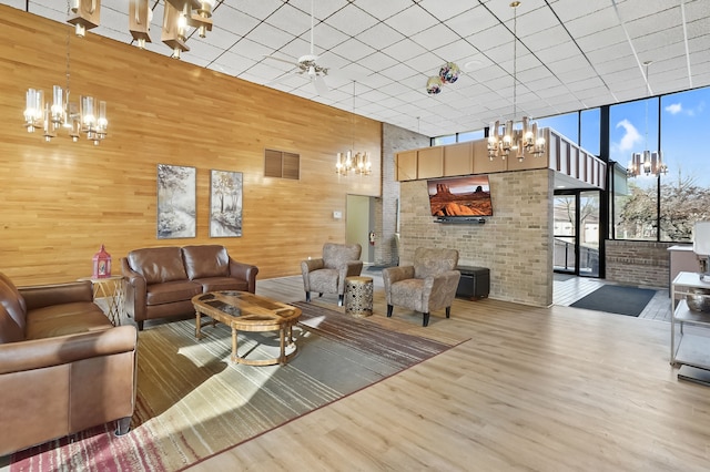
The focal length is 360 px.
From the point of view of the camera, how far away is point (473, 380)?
3.13 meters

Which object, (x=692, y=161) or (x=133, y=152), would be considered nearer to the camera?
(x=133, y=152)

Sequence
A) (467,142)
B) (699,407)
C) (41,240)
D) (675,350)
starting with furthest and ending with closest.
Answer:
(467,142), (41,240), (675,350), (699,407)

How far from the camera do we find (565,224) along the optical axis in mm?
9695

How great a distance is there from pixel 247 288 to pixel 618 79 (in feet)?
26.7

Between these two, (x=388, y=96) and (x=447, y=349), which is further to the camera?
(x=388, y=96)

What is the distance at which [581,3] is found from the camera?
475cm

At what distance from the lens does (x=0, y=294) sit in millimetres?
2717

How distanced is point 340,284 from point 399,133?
6.99 meters

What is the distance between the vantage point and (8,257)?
507 centimetres

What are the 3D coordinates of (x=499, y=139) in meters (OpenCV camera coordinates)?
(2.07, -1.39, 5.11)

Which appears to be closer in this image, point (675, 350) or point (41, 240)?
point (675, 350)

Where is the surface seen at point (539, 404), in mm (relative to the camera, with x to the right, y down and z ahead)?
(1413, 1294, 2727)

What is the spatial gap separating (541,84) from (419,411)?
7491 mm

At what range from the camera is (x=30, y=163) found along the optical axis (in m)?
5.21

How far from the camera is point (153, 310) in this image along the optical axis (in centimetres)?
447

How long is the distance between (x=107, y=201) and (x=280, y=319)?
14.6 feet

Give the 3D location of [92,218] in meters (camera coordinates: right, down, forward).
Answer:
(-4.24, -0.28, 5.76)

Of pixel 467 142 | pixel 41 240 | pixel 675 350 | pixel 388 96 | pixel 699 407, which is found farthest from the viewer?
pixel 388 96

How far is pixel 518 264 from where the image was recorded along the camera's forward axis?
6324mm

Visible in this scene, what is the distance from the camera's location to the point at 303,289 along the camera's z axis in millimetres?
7047

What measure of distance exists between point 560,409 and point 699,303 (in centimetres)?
191

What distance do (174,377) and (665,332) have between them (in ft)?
18.6
